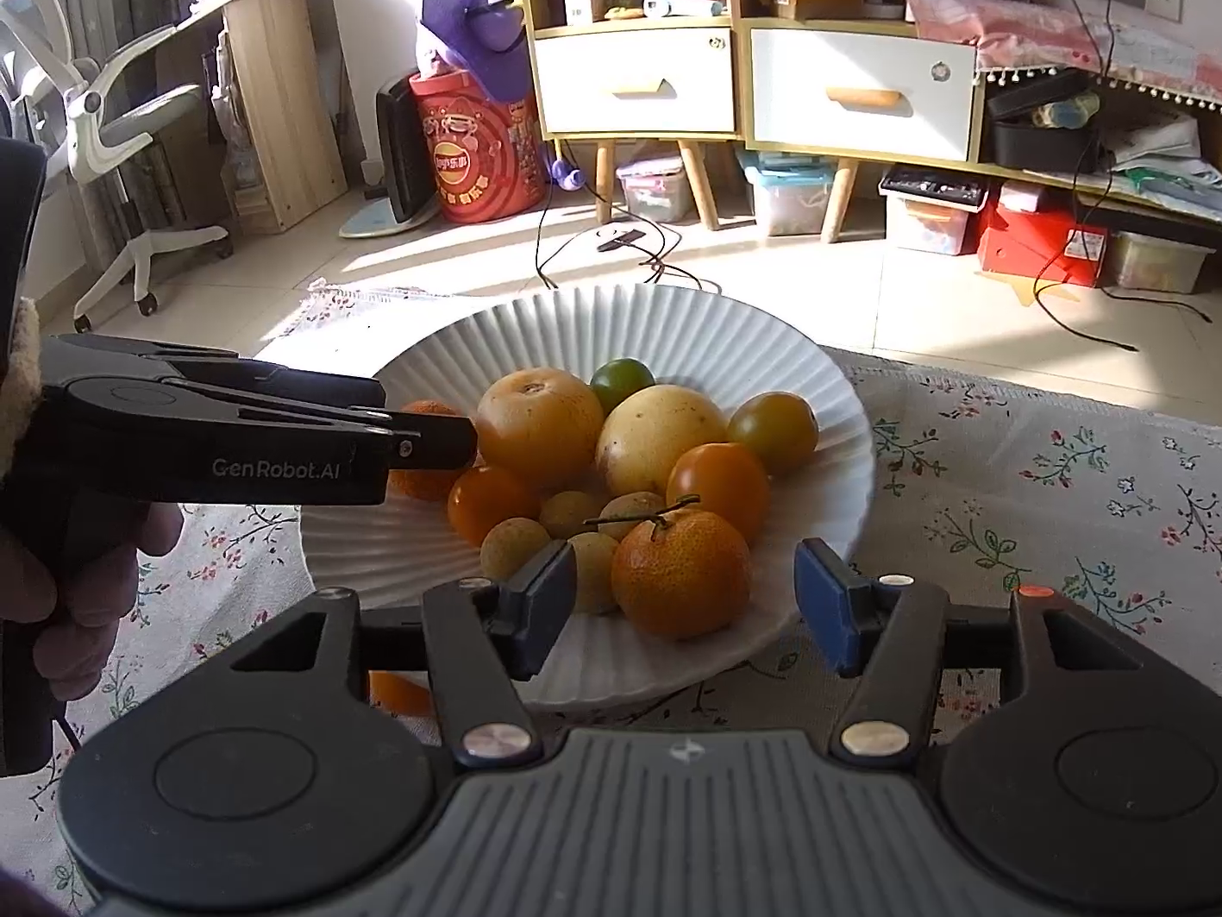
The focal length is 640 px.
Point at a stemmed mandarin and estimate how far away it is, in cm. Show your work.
Position in the image: (682, 574)
Edge pixels: (621, 610), (745, 540)
Size in pixels = √((745 − 621)² + (610 − 540)²) = 142 px
Actual size ≈ 3.7 cm
Depth = focal length × actual size ÷ size in pixels = 640 × 3.7 ÷ 142 = 16.7 cm
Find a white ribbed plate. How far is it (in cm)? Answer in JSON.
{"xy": [690, 317], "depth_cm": 28.8}
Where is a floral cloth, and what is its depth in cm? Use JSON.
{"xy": [1121, 509], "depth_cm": 22.3}
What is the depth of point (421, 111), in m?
1.174
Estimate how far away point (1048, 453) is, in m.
0.252
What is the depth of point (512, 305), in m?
0.296
